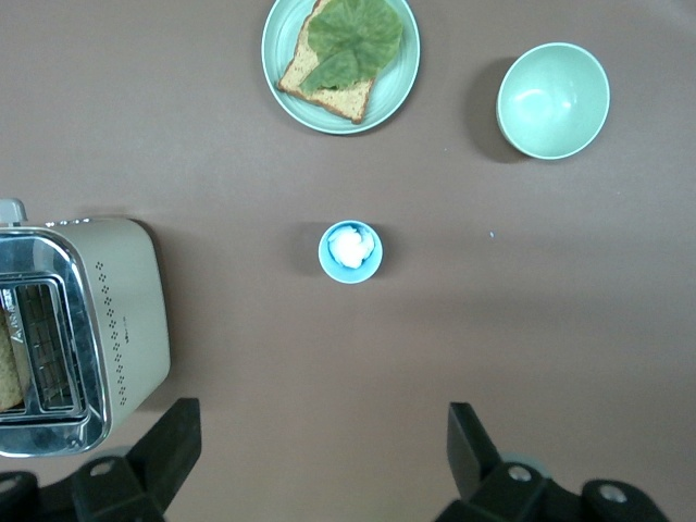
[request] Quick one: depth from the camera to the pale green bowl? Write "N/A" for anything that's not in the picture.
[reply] 544 millimeters
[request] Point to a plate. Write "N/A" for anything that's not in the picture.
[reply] (x=283, y=33)
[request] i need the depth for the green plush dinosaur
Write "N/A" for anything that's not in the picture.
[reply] N/A
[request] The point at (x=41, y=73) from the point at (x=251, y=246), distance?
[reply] 358 millimeters
